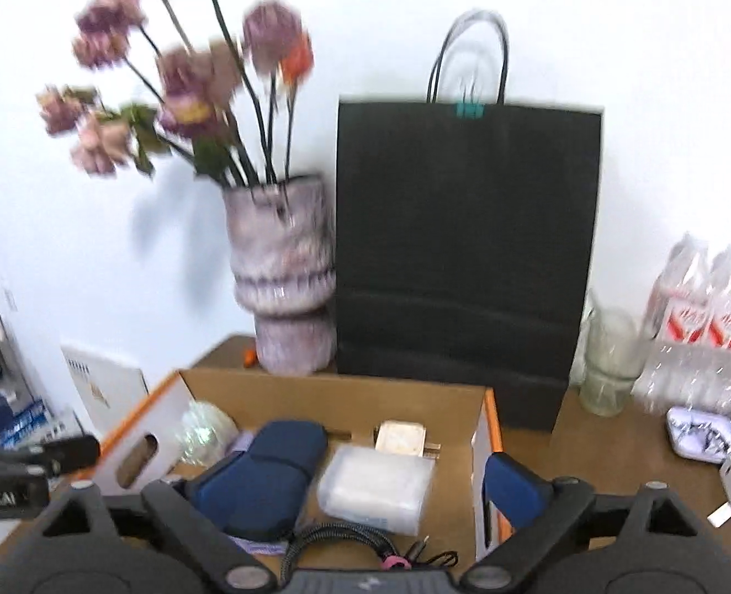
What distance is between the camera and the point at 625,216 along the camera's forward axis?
0.395m

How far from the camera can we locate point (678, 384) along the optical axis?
0.391 metres

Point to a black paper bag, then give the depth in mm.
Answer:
(462,249), 379 mm

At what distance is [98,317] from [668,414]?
110.6cm

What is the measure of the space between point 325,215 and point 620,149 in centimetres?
34.3

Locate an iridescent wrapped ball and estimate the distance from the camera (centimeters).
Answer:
[204, 428], 35.0 centimeters

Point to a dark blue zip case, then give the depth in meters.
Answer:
(272, 472), 0.306 meters

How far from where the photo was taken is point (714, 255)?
0.355 meters

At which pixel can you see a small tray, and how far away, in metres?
[704, 434], 0.331 metres

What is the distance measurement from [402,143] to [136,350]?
29.71 inches

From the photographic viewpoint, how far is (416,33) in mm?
402

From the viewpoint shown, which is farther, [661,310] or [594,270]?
[594,270]

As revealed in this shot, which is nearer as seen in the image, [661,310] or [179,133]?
[179,133]

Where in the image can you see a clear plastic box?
(375, 486)

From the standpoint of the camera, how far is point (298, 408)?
1.293ft

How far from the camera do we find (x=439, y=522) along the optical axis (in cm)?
29.3

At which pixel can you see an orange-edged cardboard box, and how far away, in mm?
[488,409], 321 mm

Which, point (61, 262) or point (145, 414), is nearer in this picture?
point (145, 414)

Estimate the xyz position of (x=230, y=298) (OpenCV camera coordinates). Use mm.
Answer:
(-221, -1, 652)

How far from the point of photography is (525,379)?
0.384m

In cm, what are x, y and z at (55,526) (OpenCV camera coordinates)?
(-6.4, 4.3, 5.6)

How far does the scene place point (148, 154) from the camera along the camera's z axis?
0.385 metres

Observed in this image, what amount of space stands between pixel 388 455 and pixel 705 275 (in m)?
0.405
